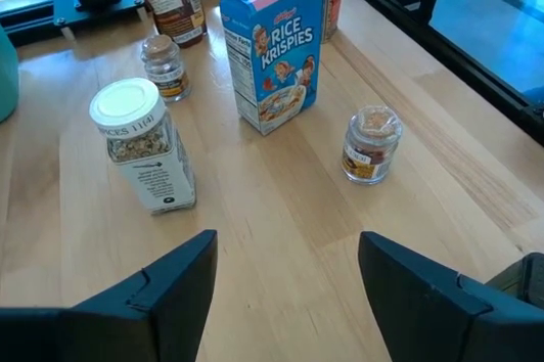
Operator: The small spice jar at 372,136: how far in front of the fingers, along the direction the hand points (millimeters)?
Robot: about 147 mm
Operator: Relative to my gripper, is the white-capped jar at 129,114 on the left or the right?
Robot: left
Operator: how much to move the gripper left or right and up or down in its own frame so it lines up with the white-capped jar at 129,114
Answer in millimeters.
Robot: 87 mm left / 29 mm up
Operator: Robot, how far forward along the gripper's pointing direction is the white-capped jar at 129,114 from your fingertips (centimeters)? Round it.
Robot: about 11 cm
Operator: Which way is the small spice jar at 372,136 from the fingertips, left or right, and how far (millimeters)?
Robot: 76 mm right
